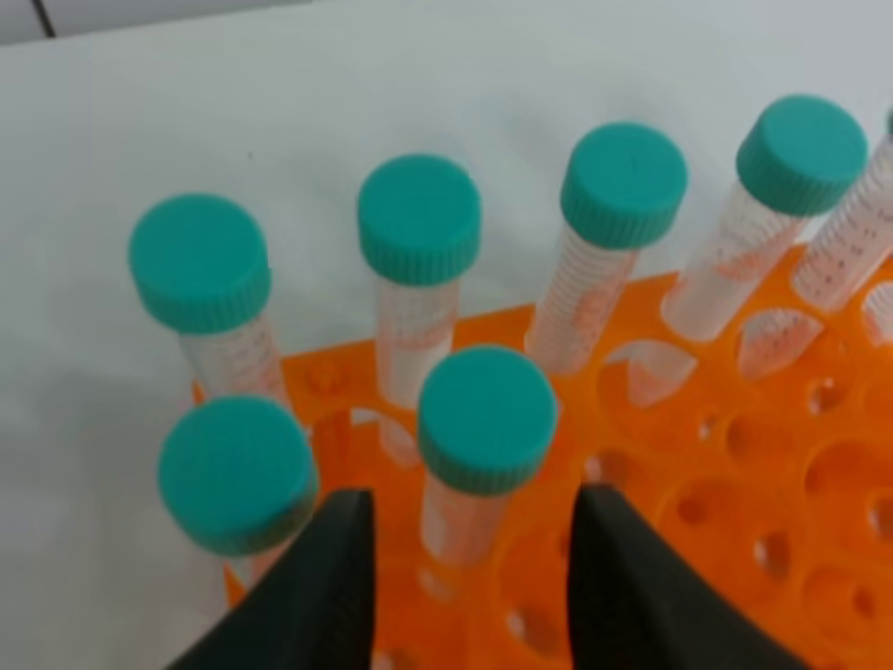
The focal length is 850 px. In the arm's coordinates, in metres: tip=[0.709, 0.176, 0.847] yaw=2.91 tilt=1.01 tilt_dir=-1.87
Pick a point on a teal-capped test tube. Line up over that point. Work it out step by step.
Teal-capped test tube: pixel (482, 434)
Spot straight below the gripper: (476, 544)
Offset right in the image ≈ -0.001 m
Offset up in the image ≈ 0.009 m
Image right, in the arm's axes = (cos(yaw), sin(yaw)) = (cos(2.91), sin(2.91)) = (-0.973, 0.230)
Image up, in the arm's axes = (-sin(yaw), cos(yaw)) = (-0.230, -0.973)
Move = offset right * image right + offset up * image up = -0.001 * (-0.973, 0.230) + 0.009 * (-0.230, -0.973) = (-0.001, -0.009) m
New position = tip + move = (0.709, 0.176) + (-0.001, -0.009) = (0.708, 0.167) m
Length of the move = sqrt((-0.001)^2 + (-0.009)^2) = 0.009 m
Already lined up (within 0.02 m)? 0.009 < 0.02, so yes
